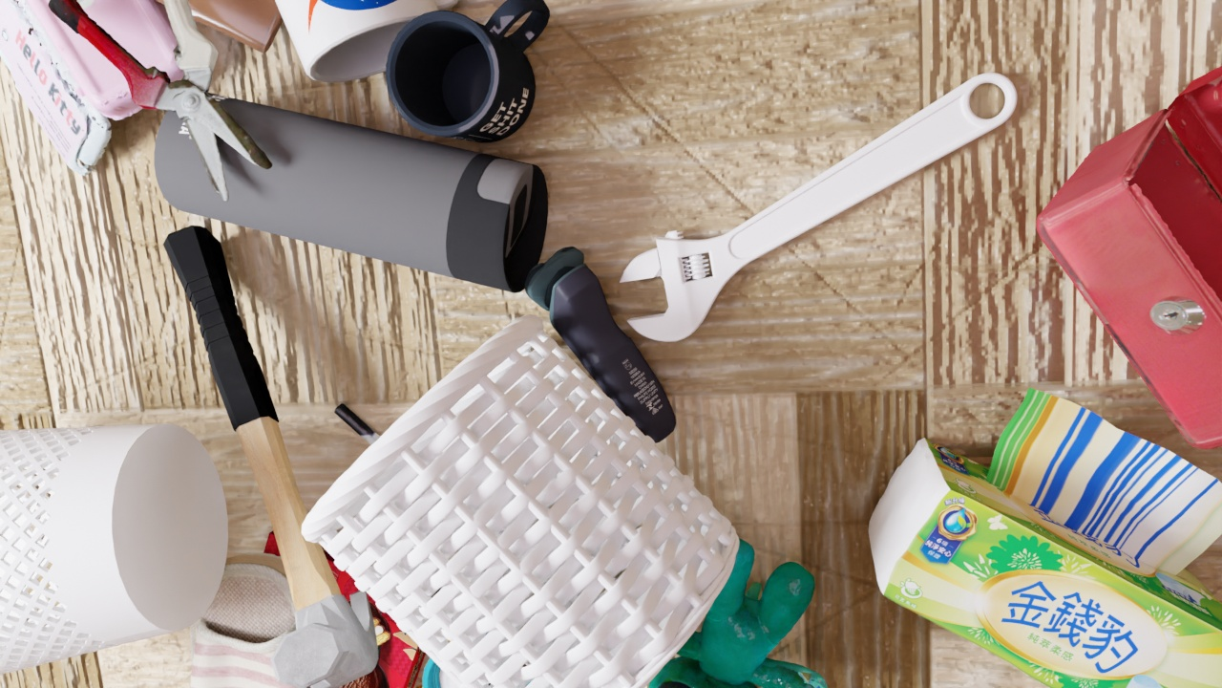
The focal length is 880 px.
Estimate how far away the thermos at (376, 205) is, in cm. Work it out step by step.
Edge pixels: (155, 139), (545, 233)
Physical size parallel to the image plane ≈ 26.3 cm
Apparent size = sqrt((545 - 155)^2 + (233 - 139)^2) = 401 px
Depth = focal length * physical size / apparent size = 880 * 26.3 / 401 = 57.7 cm
